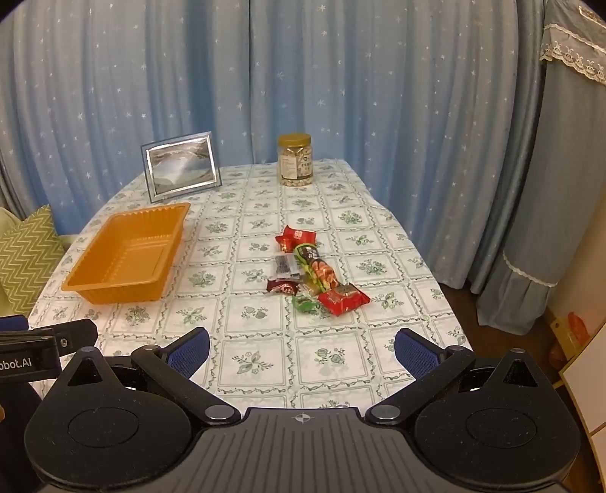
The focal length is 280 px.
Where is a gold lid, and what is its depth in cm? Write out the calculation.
Pixel: (287, 139)
Edge pixels: (277, 140), (311, 139)
Apparent size = √((311 - 277)² + (140 - 139)²) = 34 px
Real size ≈ 9.1 cm
Distance from the camera = focal length × real size / apparent size = 280 × 9.1 / 34 = 74.9 cm
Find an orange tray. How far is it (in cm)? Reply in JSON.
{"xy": [125, 264], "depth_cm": 50.8}
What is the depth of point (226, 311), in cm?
41.3
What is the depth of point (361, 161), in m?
1.08
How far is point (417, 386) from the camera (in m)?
0.07
